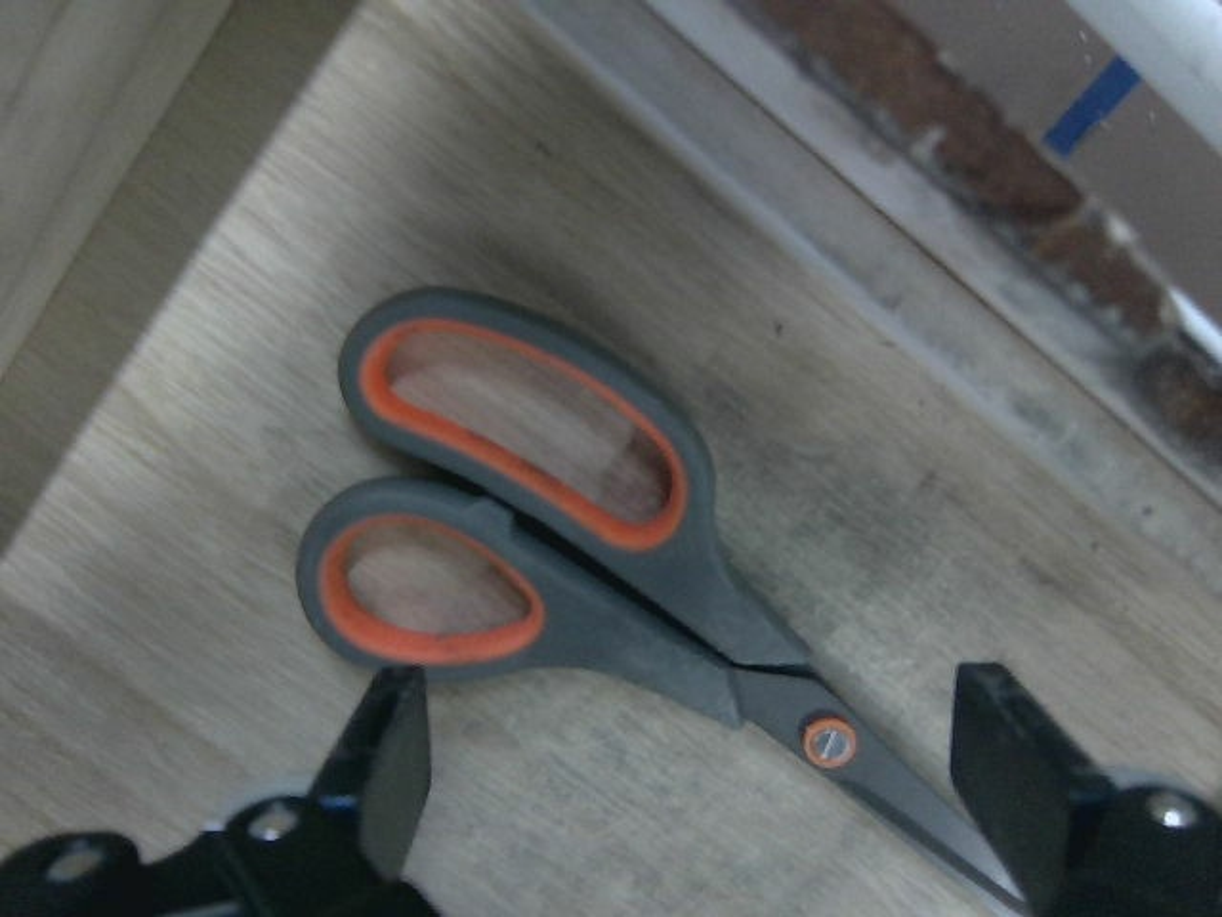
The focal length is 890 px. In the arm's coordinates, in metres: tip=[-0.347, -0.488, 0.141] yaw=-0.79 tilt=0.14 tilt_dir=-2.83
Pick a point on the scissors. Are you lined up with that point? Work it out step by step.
Scissors: pixel (659, 627)
Where the gripper would land: (691, 635)
Offset right in the picture ≈ -0.006 m
Offset up in the picture ≈ 0.002 m
Picture right, in the arm's axes = (cos(yaw), sin(yaw)) = (cos(-0.79), sin(-0.79)) = (0.704, -0.710)
Picture up, in the arm's axes = (-sin(yaw), cos(yaw)) = (0.710, 0.704)
Move = offset right · picture right + offset up · picture up = -0.006 · (0.704, -0.710) + 0.002 · (0.710, 0.704) = (-0.003, 0.006) m
New position = tip + move = (-0.347, -0.488) + (-0.003, 0.006) = (-0.350, -0.482) m
Distance to move = √((-0.003)² + 0.006²) = 0.007 m
Lined up (within 0.02 m)? 0.007 < 0.02, so yes
